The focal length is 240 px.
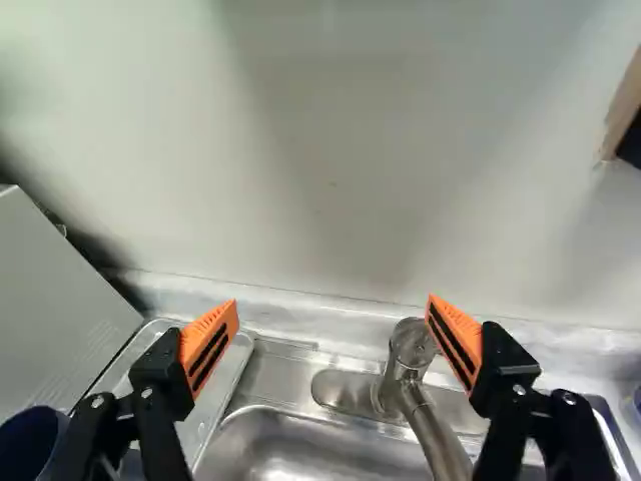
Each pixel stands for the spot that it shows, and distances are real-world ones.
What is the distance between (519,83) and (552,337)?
0.336m

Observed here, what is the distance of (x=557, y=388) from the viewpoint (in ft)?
1.178

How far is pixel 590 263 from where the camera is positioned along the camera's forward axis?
0.894 feet

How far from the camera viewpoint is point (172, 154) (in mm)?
285

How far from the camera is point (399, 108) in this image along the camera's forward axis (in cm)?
21.0

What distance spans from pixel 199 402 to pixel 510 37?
1.851ft

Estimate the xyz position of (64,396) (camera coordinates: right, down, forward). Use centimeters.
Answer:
(-40.0, 22.1, 34.4)

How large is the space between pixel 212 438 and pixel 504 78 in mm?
528

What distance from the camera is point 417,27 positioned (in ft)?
0.568

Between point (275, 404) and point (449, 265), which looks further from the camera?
point (275, 404)

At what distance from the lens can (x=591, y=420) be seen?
0.089m

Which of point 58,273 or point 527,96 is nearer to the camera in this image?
point 527,96

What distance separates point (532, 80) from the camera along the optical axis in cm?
18.0

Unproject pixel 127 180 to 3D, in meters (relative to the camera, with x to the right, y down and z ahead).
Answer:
(-0.279, -0.096, 0.327)

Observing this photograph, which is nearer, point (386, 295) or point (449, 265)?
point (449, 265)

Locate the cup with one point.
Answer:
(28, 442)

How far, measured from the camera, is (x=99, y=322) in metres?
0.384

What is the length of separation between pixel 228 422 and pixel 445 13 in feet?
1.734
